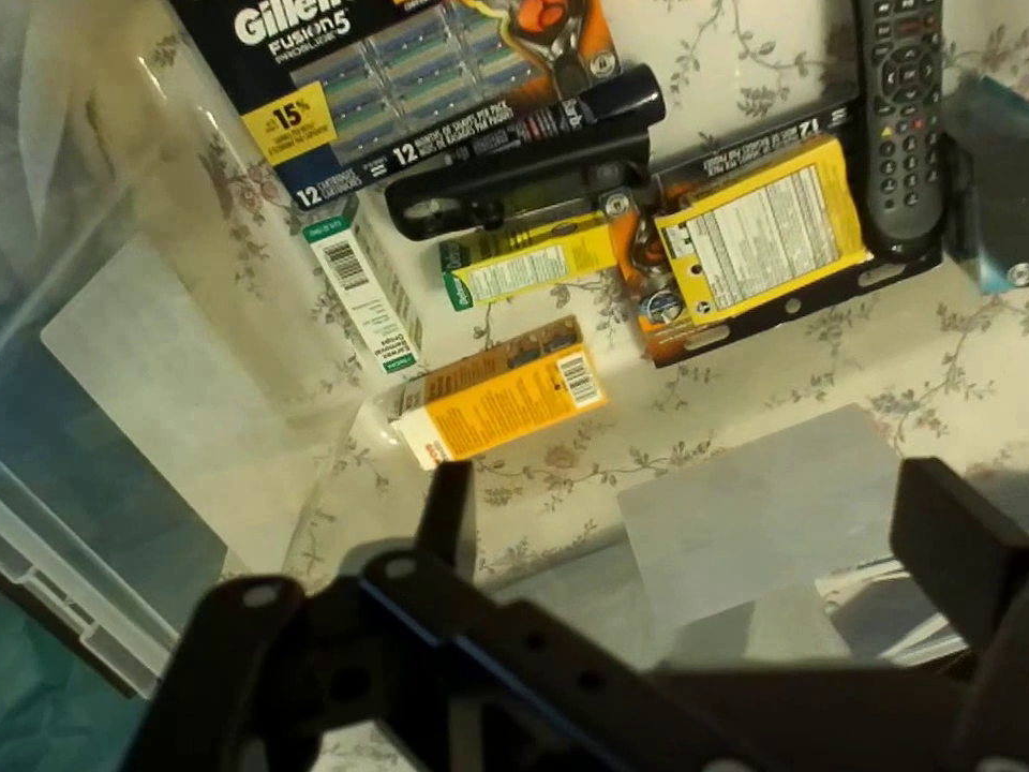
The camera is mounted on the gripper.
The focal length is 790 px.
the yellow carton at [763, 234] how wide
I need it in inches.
I'd put it at 4in.

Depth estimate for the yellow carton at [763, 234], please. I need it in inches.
It's roughly 18in from the lens.

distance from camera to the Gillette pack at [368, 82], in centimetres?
42cm.

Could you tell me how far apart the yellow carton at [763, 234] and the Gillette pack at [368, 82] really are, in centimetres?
Just about 24cm.

